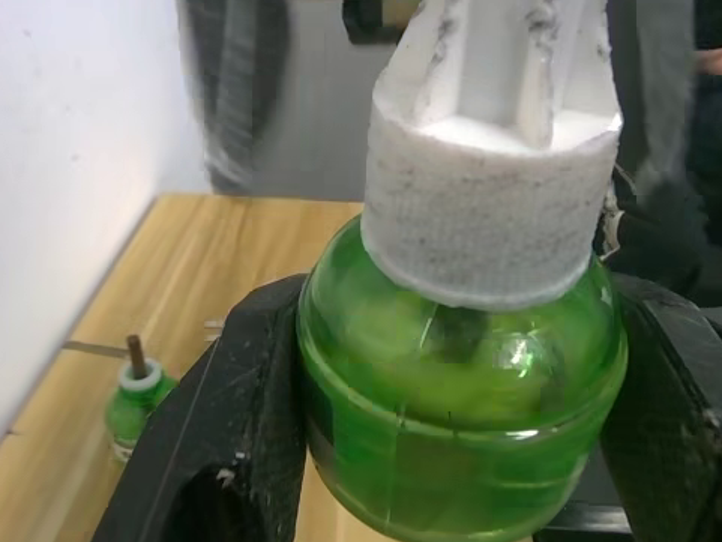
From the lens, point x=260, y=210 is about 21.4 inches away.
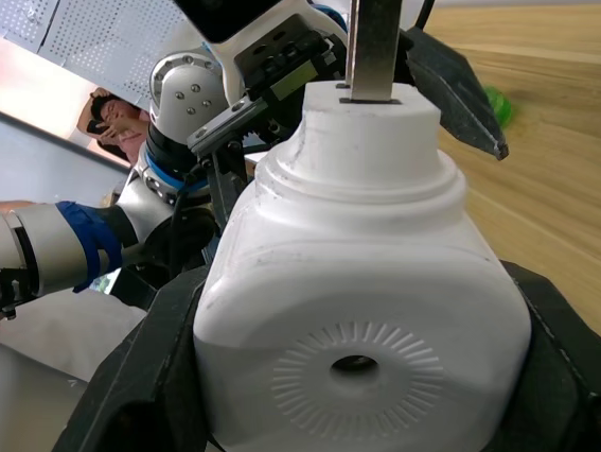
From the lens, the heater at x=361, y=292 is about 2.4 inches away.
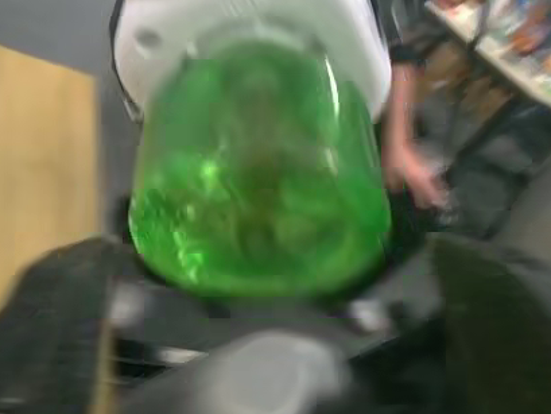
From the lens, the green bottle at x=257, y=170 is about 3.5 inches away.
